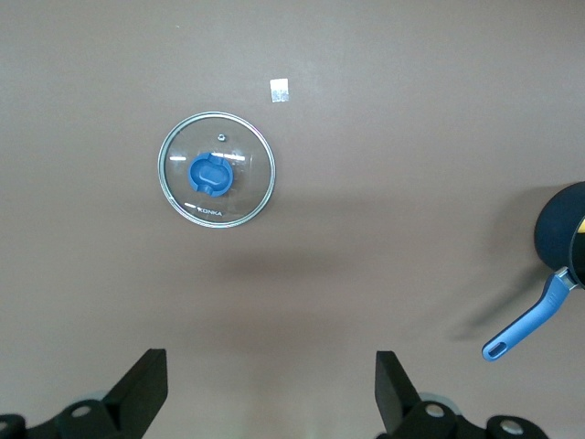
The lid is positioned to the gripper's left.
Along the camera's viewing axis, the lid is 48.0 centimeters out.
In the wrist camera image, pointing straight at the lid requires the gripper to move up.
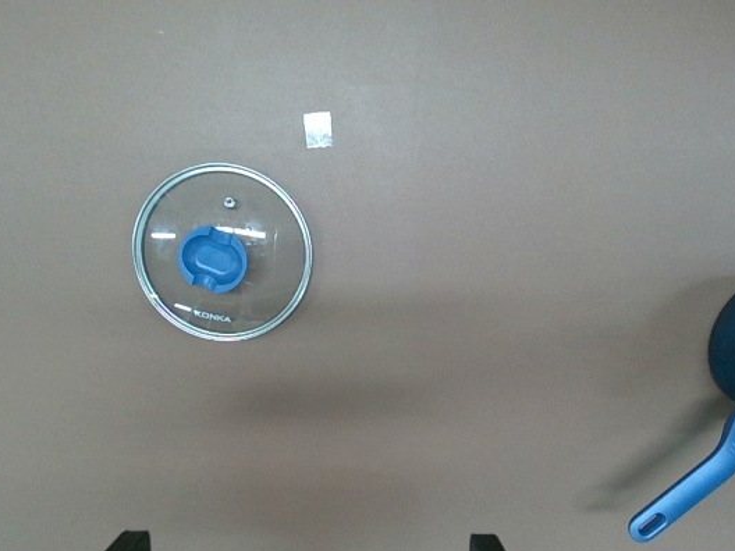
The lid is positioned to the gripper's left.
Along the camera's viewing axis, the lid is 47.7 centimeters out.
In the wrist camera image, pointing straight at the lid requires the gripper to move up.
